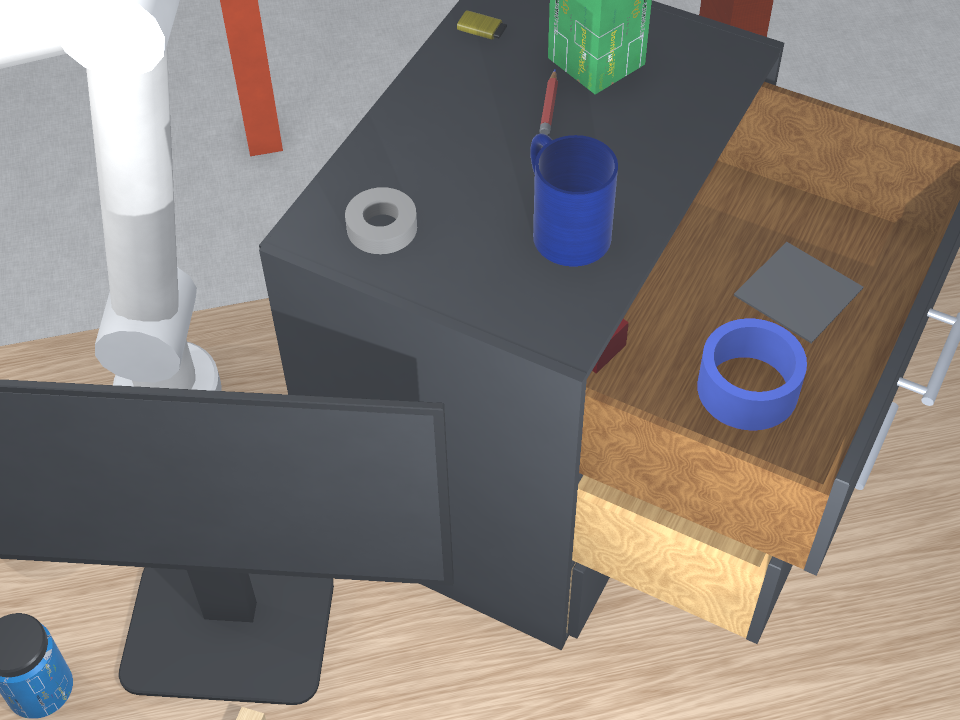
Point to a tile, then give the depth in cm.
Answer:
[798,292], 145.5 cm

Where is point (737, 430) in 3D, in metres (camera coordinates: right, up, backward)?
(0.242, -0.066, -1.358)

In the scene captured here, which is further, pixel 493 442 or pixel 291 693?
pixel 291 693

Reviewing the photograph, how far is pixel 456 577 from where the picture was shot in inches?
62.52

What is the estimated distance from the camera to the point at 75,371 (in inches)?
72.24

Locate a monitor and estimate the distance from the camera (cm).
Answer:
(225, 518), 140.9 cm

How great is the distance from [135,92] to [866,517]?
3.121 feet

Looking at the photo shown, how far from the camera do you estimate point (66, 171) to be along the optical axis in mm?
3263

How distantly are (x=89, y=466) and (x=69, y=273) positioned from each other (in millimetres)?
1827

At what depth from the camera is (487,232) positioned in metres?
1.296

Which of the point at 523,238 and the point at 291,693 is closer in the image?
the point at 523,238

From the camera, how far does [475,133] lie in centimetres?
137.1

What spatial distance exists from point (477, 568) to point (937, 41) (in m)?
2.449

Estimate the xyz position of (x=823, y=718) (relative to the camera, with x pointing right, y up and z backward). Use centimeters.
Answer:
(36.7, -38.3, -154.5)

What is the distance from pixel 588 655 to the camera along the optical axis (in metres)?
1.592

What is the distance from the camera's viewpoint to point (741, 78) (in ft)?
4.636

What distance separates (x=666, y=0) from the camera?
359.5 cm

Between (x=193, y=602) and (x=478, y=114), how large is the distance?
0.646 meters

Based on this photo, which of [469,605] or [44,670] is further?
[469,605]
